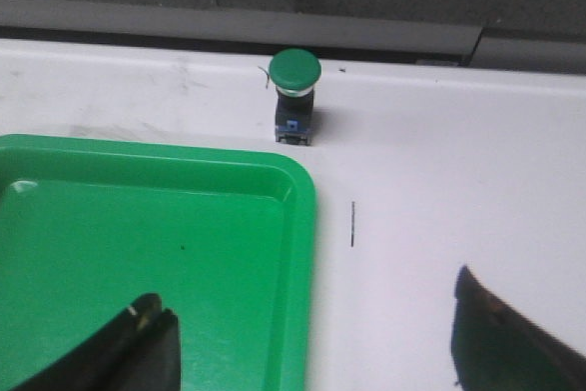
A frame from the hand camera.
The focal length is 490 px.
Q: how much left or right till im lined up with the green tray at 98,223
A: From here, 0.156m to the left.
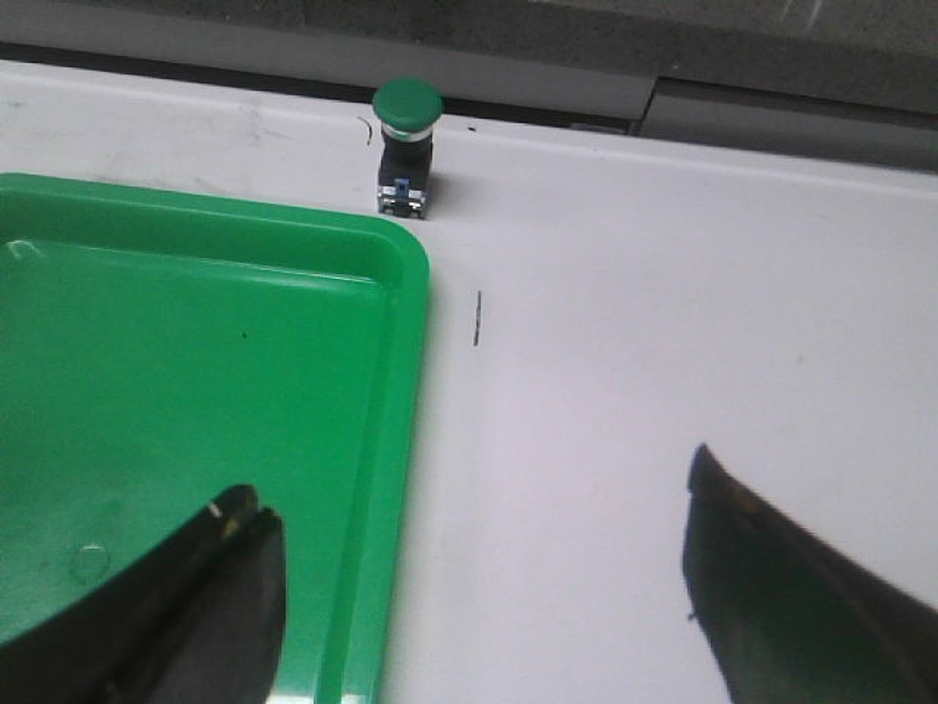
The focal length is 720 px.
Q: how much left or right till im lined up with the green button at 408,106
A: From here, 0.036m to the left.
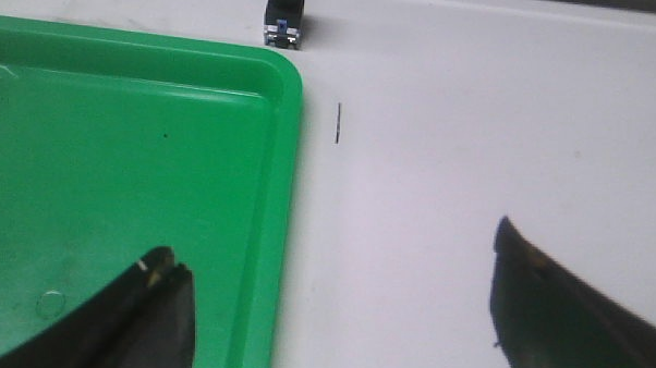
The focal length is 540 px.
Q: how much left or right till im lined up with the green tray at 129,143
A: From here, 0.145m to the left.
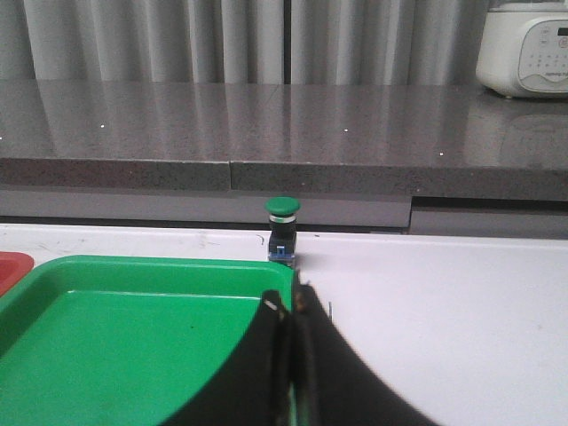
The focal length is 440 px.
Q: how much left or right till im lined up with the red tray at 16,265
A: From here, 0.269m to the left.
